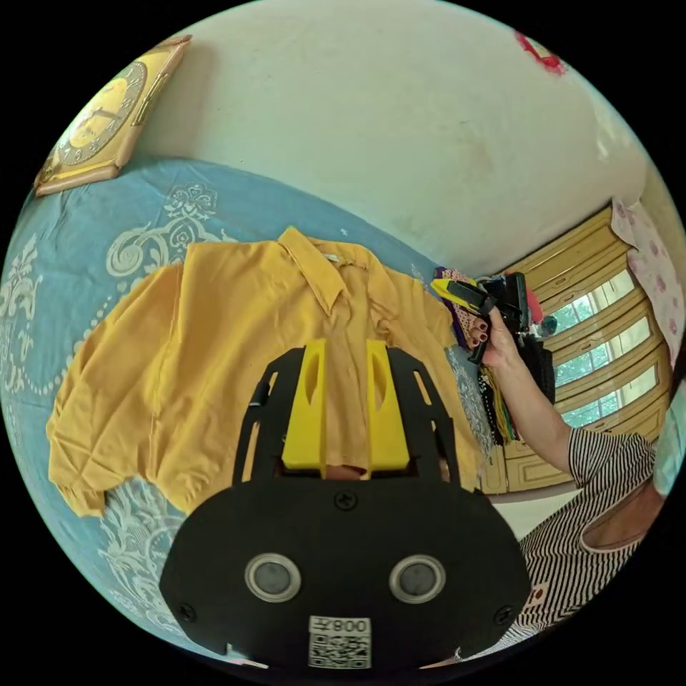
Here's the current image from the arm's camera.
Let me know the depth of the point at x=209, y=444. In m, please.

0.196m

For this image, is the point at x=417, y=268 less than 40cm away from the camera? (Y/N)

N

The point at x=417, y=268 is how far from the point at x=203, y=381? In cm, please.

91.5cm

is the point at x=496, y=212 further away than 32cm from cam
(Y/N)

Y

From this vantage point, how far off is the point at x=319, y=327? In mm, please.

367mm

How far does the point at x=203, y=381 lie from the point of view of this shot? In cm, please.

21.8cm

